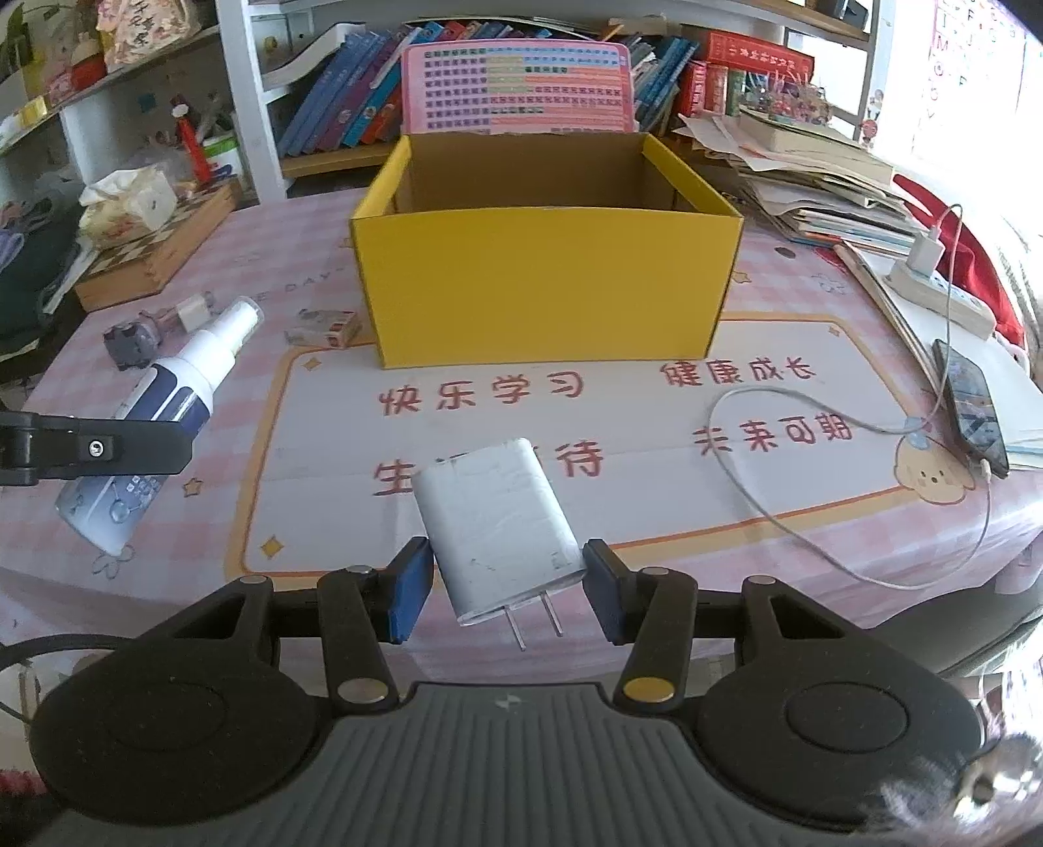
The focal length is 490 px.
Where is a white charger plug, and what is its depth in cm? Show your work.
Pixel: (499, 522)
Opposite edges: (440, 570), (568, 525)
Span in the image = √((568 - 440)² + (570 - 525)²) = 136 px
Real span ≈ 3.9 cm
Depth = focal length · real span / span in the image = 490 · 3.9 / 136 = 14.1 cm
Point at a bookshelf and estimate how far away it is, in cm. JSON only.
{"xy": [339, 111], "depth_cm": 59.4}
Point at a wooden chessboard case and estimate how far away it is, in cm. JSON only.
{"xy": [157, 251], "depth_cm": 44.1}
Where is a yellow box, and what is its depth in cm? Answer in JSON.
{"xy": [546, 287], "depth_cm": 29.7}
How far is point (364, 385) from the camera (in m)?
0.336
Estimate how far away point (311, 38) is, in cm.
61.9
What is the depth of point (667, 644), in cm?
6.7
